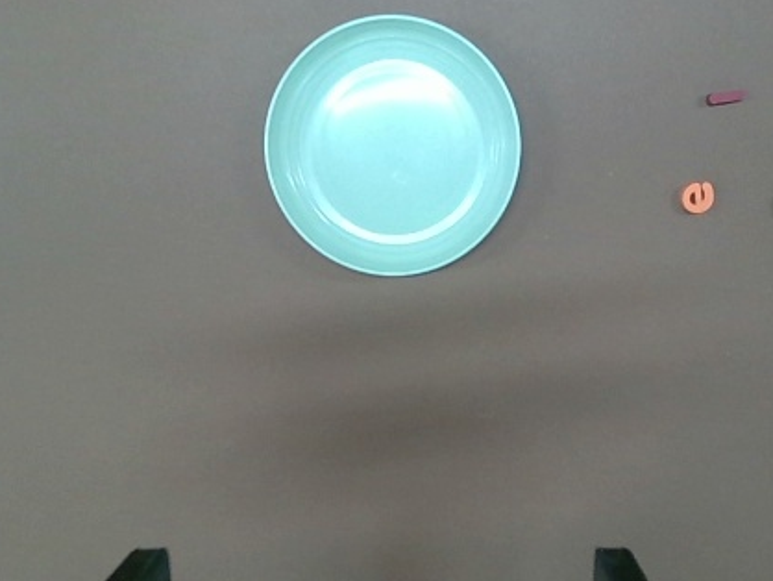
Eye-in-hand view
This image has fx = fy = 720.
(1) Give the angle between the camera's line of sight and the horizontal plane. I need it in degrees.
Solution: 78
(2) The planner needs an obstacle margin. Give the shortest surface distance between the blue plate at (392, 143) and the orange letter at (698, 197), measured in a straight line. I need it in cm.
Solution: 13.7
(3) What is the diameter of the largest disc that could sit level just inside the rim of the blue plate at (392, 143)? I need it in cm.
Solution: 18.5
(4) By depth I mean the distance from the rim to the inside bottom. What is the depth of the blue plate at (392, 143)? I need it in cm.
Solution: 1.9
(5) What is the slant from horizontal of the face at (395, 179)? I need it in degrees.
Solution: 1
